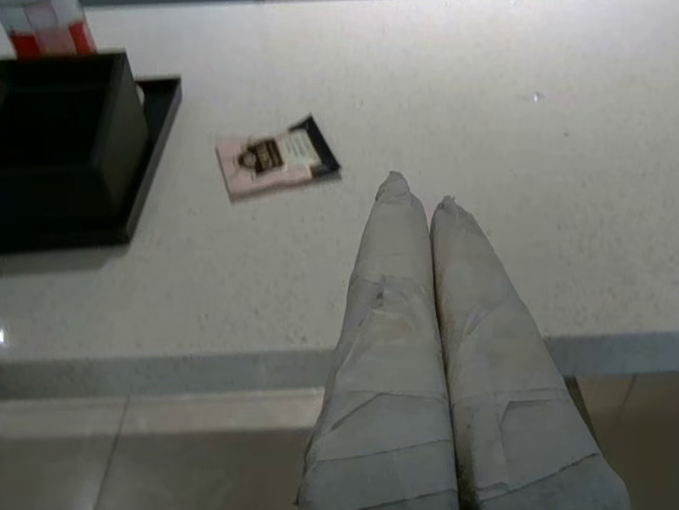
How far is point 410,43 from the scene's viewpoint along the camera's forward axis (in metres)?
0.644

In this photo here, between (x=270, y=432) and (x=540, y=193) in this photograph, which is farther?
(x=270, y=432)

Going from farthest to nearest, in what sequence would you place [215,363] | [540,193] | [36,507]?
[36,507] > [540,193] > [215,363]

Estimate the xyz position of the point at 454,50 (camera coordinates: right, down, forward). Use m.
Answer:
(0.119, -0.212, 0.626)

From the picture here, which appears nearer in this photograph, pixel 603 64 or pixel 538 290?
pixel 538 290

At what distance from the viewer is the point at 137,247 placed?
426 millimetres

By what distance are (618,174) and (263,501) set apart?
3.146 ft

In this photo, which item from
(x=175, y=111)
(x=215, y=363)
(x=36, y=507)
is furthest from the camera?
(x=36, y=507)

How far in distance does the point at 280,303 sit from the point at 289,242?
0.187ft

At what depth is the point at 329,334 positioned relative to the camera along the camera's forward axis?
0.347 metres

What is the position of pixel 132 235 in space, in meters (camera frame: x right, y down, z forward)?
(-0.145, -0.013, 0.436)

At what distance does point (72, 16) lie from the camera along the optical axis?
50.7cm

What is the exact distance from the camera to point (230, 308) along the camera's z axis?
375 mm

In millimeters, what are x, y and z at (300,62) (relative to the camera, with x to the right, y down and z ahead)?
(-39, -194, 620)

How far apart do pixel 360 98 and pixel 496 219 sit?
0.206 m

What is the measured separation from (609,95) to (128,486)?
111.0 centimetres

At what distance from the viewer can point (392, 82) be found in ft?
1.894

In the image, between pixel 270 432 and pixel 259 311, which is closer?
pixel 259 311

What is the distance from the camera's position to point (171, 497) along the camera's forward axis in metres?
1.181

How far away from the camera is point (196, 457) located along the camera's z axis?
4.068ft

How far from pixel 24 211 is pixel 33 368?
11.7 centimetres

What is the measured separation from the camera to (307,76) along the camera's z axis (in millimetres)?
597

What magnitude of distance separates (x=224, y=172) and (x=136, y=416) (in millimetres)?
1013
